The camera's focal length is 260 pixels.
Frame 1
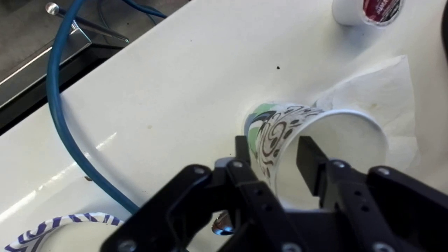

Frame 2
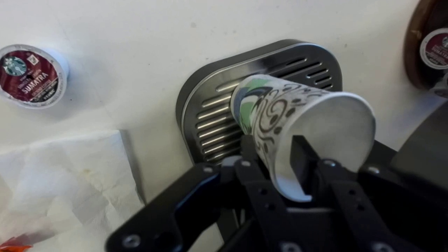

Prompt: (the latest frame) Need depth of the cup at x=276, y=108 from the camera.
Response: around 18.3 cm

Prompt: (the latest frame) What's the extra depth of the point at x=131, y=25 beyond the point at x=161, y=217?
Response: around 15.8 cm

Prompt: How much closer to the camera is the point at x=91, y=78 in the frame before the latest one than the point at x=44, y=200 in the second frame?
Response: 5.6 cm

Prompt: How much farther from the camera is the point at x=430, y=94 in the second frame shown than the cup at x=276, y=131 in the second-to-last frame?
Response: 25.1 cm

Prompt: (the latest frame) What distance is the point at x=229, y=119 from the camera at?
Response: around 27.9 cm

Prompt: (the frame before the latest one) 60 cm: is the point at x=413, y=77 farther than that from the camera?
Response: no

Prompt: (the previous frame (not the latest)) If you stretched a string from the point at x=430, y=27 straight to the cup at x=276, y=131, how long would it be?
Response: around 25.6 cm

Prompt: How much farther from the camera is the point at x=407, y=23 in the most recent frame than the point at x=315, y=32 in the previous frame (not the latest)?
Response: 9.5 cm

